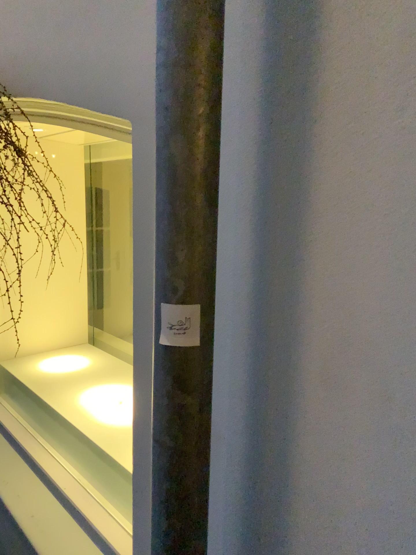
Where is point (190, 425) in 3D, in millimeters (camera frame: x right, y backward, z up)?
(-20, -551, -184)

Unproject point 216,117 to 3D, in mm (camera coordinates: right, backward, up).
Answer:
(14, -666, 223)

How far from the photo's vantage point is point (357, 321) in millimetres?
525

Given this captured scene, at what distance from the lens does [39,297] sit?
7.21 ft

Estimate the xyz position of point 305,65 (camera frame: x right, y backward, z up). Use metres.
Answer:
(0.12, -0.55, 0.25)

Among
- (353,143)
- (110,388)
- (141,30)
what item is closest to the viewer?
(353,143)

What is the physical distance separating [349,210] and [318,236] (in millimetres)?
51

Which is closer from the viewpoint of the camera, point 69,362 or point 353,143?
point 353,143

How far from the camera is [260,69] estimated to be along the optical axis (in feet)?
1.98

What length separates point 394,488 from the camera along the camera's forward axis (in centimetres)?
51

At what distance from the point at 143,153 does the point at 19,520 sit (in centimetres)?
133

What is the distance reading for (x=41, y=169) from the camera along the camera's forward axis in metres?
1.24

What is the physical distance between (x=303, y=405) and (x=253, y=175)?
31cm

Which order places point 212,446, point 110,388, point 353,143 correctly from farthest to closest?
point 110,388, point 212,446, point 353,143

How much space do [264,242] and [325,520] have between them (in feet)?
1.19

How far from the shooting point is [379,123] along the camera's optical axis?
49 cm

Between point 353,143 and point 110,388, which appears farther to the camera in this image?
point 110,388

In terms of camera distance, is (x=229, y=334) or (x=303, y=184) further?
(x=229, y=334)

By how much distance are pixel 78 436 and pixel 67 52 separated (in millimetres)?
1271

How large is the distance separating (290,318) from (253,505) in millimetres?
293

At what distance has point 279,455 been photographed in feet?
2.07

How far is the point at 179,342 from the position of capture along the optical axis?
1.76 ft

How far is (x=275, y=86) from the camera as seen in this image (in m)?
0.59
